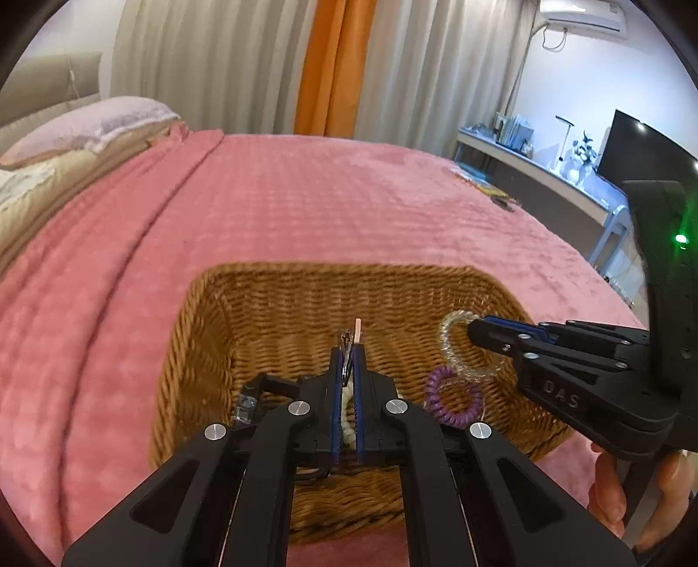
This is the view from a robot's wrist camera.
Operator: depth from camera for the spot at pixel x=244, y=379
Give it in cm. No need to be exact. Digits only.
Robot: 18
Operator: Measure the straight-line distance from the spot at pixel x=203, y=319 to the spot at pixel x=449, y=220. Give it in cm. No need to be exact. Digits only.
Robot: 49
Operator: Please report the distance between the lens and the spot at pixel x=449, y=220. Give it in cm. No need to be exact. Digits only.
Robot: 51
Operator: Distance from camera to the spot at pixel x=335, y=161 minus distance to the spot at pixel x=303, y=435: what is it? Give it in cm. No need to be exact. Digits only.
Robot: 68
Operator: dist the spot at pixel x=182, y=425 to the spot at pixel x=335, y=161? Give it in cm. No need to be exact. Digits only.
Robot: 79
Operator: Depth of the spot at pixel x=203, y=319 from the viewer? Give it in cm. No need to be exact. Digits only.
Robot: 17
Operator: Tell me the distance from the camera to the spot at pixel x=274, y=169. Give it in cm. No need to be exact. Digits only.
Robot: 60
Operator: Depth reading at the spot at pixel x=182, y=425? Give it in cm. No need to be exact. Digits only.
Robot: 11
